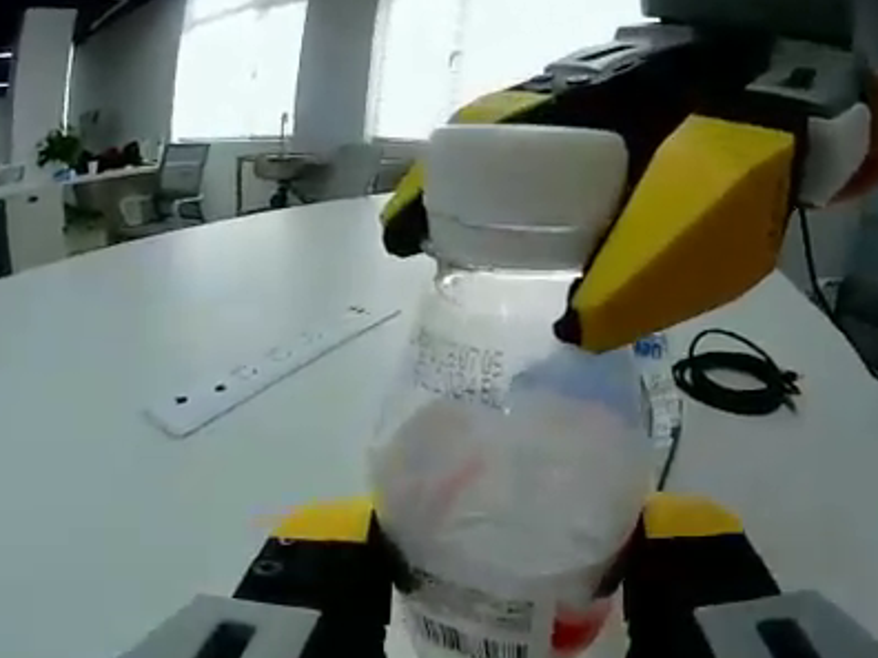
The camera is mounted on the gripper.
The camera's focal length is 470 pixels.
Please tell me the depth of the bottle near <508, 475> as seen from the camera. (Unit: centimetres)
7.1 cm

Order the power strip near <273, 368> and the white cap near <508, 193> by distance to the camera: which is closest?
The white cap

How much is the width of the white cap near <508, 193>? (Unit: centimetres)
2.1 cm

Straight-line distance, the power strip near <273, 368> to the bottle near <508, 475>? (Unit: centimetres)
33.3 cm

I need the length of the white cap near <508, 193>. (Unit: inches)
1.2 in

